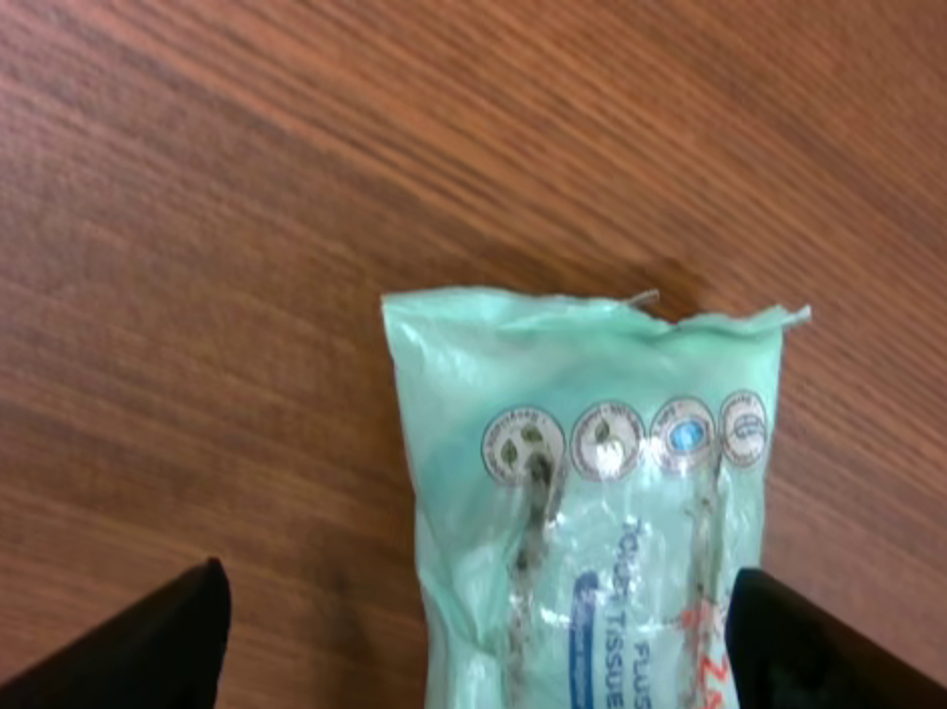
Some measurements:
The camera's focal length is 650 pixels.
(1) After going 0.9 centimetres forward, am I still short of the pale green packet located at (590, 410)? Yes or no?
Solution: yes
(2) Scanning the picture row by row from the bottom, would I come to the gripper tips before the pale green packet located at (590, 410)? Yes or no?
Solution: yes
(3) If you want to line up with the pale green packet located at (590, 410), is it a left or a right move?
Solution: right
